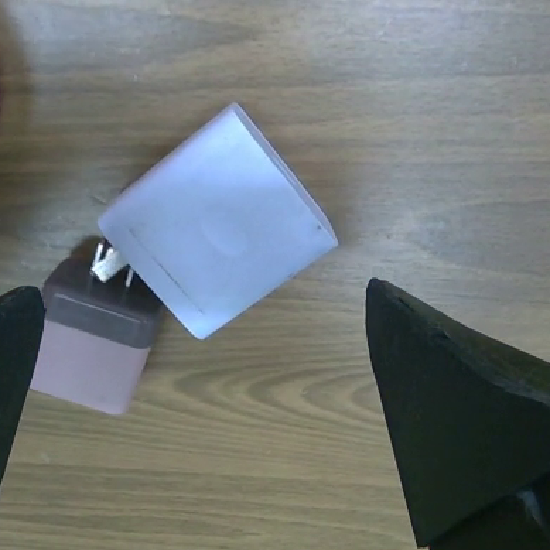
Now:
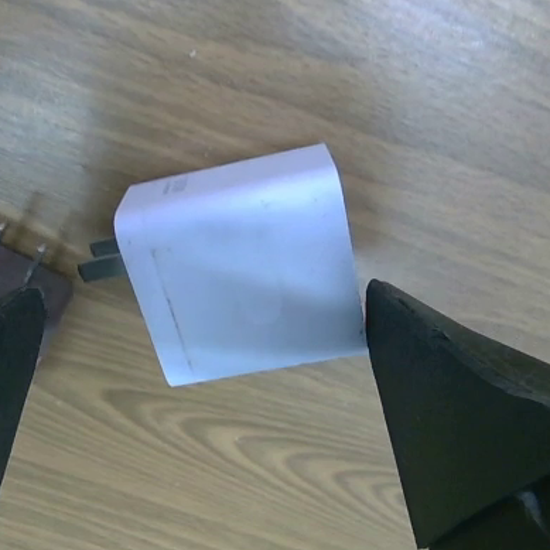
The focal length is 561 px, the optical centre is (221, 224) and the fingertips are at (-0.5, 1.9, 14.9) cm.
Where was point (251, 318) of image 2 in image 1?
[228, 253]
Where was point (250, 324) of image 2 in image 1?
[229, 258]
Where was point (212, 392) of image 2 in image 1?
[263, 352]
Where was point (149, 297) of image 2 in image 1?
[145, 269]
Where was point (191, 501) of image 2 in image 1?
[286, 465]
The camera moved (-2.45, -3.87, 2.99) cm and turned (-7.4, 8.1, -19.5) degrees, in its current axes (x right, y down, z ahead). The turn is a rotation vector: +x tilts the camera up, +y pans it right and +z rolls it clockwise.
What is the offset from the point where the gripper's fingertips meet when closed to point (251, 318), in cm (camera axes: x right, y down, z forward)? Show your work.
Match in image 1: (228, 253)
Lens distortion: small
With the camera's turn undone = (228, 253) rotated by (7.4, -8.1, 19.5) degrees = (152, 169)
Shift in y = 169 - 318 = -149 px
Pixels from centre = 169 - 224 = -55 px
Depth = (focal length · move down - pixels from centre · move ahead) / shift = (561 · (-3.87) - (-55) · 2.99) / (-149) = (-2171.07 - (-164.45)) / (-149) = -2006.62 / (-149) = 13.5 cm
Right of the camera = (x - centre x) · depth / focal length = (251 - 221) · 13.5 / 561 = 0.7 cm
Down from the camera = (y - centre y) · depth / focal length = (318 - 224) · 13.5 / 561 = 2.3 cm
From the fingertips = (right, down, depth) - fingertips = (0.7, 2.3, 13.5) - (-0.5, 1.9, 14.9) = (1.2, 0.4, -1.4) cm
Would closing now pinch that exact spot? yes
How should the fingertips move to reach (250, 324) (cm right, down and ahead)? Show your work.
Match in image 1: (229, 258)
Lens distortion: small
With the camera's turn undone = (229, 258) rotated by (7.4, -8.1, 19.5) degrees = (151, 174)
Shift in y = 174 - 324 = -150 px
Pixels from centre = 174 - 224 = -50 px
Depth = (focal length · move down - pixels from centre · move ahead) / shift = (561 · (-3.87) - (-50) · 2.99) / (-150) = (-2171.07 - (-149.5)) / (-150) = -2021.57 / (-150) = 13.5 cm
Right of the camera = (x - centre x) · depth / focal length = (250 - 221) · 13.5 / 561 = 0.7 cm
Down from the camera = (y - centre y) · depth / focal length = (324 - 224) · 13.5 / 561 = 2.4 cm
From the fingertips = (right, down, depth) - fingertips = (0.7, 2.4, 13.5) - (-0.5, 1.9, 14.9) = (1.2, 0.5, -1.4) cm
Would closing now pinch that exact spot? yes
